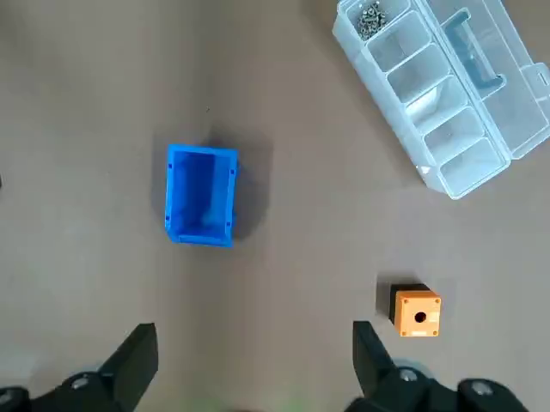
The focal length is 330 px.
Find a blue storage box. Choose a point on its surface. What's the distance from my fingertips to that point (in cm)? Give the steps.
Where the fingertips would meet: at (257, 324), depth ≈ 15.6 cm
Blue storage box: at (201, 173), depth ≈ 62.1 cm
Forward = object depth - fingertip depth = 62.1 - 15.6 = 46.5 cm
Right of the fingertips ≈ -13.0 cm
Down from the fingertips ≈ -11.8 cm
Total distance = sqrt(forward^2 + right^2 + down^2) = sqrt(46.5^2 + (-13.0)^2 + (-11.8)^2) = 49.7 cm
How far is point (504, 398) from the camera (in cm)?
8.5
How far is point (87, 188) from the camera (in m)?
0.631
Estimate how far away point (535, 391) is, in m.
0.695
